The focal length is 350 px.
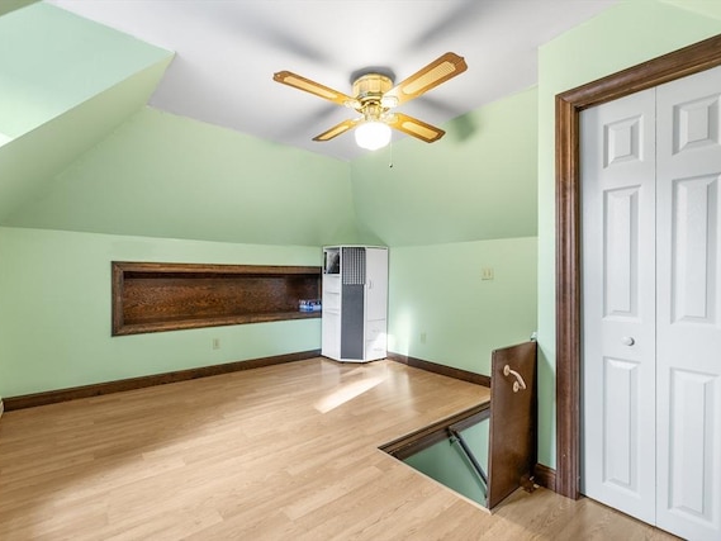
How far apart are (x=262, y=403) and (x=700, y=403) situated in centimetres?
288

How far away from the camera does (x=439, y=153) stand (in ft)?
10.8

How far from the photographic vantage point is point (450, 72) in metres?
1.70

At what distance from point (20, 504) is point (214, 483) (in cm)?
93

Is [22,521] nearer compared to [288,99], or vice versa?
[22,521]

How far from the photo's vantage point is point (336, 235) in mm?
4861

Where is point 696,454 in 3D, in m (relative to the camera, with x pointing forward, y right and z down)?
(1.58, 1.44, 0.79)

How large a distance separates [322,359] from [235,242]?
1.91 m

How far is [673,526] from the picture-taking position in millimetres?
1648

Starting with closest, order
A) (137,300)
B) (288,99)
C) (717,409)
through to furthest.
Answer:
(717,409), (288,99), (137,300)

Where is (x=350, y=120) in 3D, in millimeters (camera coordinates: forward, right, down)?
(2278, -71, -966)

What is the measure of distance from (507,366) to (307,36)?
80.6 inches

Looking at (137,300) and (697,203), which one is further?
(137,300)

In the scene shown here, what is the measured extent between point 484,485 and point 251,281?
11.2 feet

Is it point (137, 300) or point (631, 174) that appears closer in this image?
point (631, 174)

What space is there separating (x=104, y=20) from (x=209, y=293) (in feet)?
10.1

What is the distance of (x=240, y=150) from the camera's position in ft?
10.8

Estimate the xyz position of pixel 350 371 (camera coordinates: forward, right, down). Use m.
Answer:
(4.18, -0.13, 1.20)

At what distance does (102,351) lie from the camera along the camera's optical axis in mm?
3278

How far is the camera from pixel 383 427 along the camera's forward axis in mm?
2699

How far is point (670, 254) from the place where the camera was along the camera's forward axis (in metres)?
1.65

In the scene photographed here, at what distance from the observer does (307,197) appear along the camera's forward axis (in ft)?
13.5

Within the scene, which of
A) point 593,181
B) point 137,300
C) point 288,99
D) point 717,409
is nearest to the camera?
point 717,409
